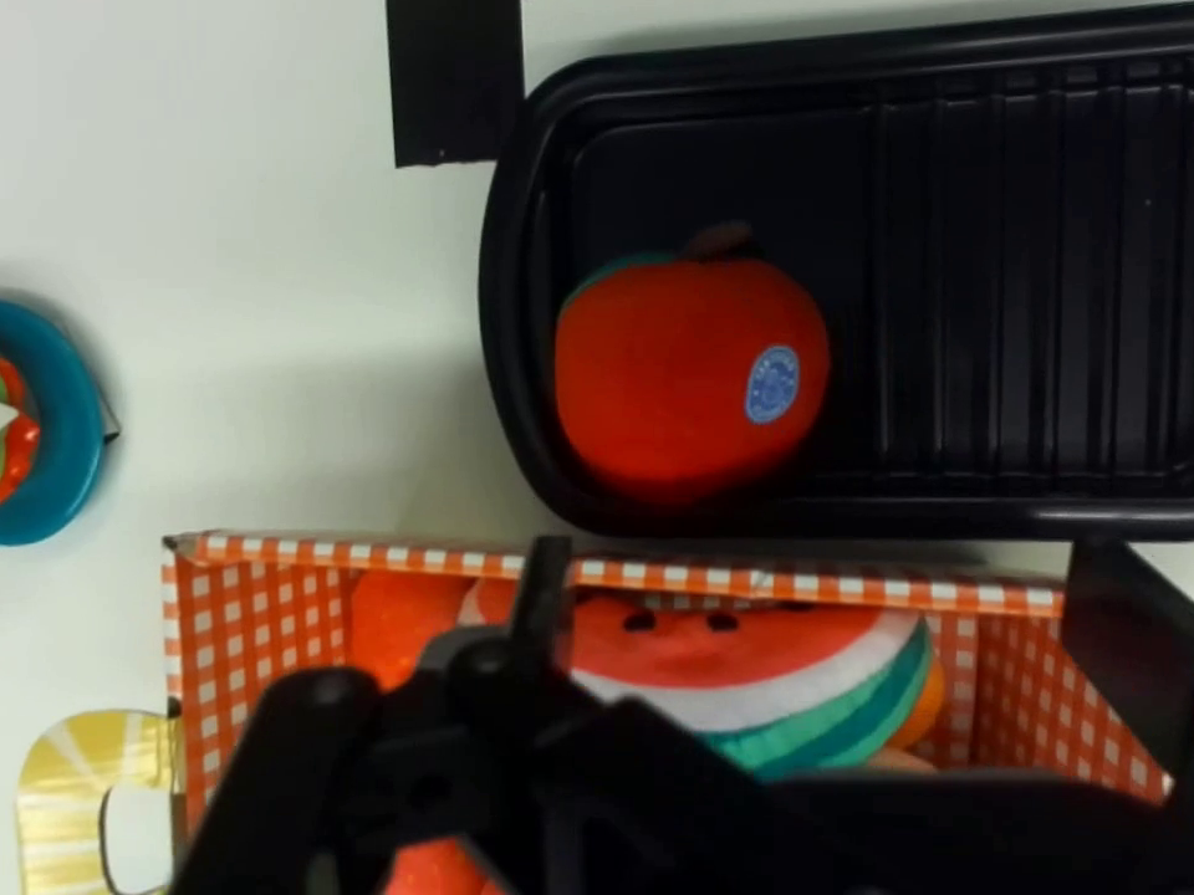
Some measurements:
Is the width of the red plush toy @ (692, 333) larger than 20 centimeters?
Answer: no
With the black tray @ (1051, 194) as the fixed target, is the red plush toy moved down or up in the image?
Answer: up
What horizontal direction, left or right, takes the red plush toy to the black tray @ (1051, 194) in this picture?
Answer: right
